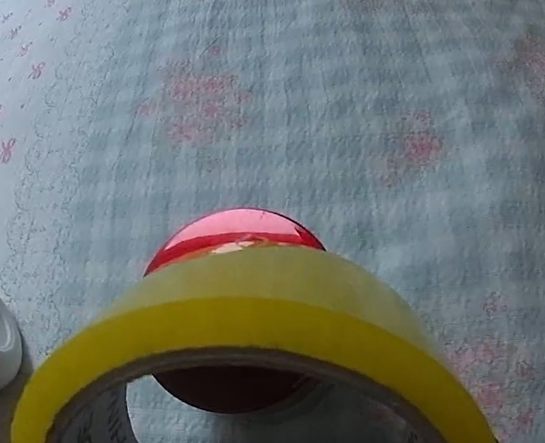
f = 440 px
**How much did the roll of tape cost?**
I can't tell the price of the tape from the photo.

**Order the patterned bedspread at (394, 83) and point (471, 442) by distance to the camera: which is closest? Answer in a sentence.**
The closer one is point (471, 442).

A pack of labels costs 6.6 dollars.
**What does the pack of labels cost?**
6.6 dollars

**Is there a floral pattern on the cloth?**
Yes, the cloth has a floral pattern.

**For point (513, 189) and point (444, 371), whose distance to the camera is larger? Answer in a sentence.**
Point (513, 189) is the farther one.

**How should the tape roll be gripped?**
Grip it by the rim, with one finger inside the hole and one outside, keeping off any loose sticky end.

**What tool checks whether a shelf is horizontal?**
A spirit level

